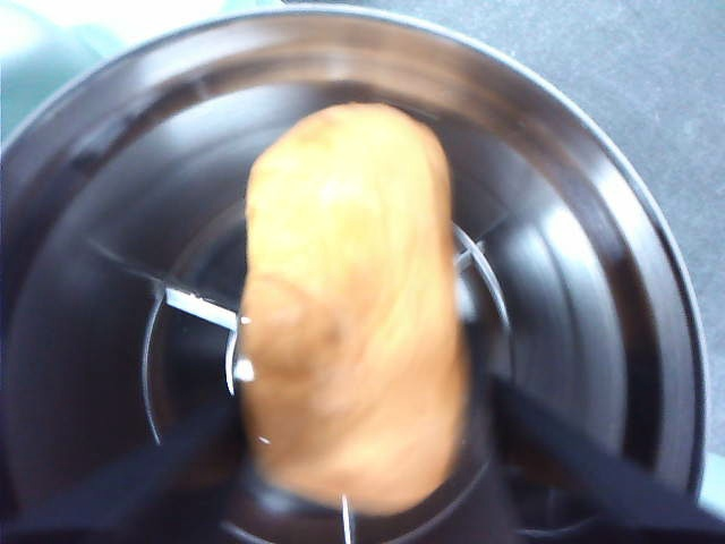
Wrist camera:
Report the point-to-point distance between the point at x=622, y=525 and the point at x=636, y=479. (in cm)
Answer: 1
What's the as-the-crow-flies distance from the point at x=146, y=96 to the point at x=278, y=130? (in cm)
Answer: 3
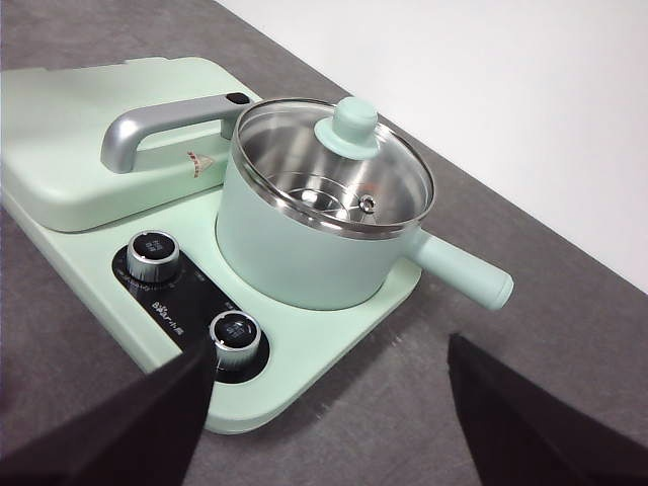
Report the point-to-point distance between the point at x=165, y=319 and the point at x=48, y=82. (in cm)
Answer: 25
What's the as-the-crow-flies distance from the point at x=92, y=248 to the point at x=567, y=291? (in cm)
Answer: 54
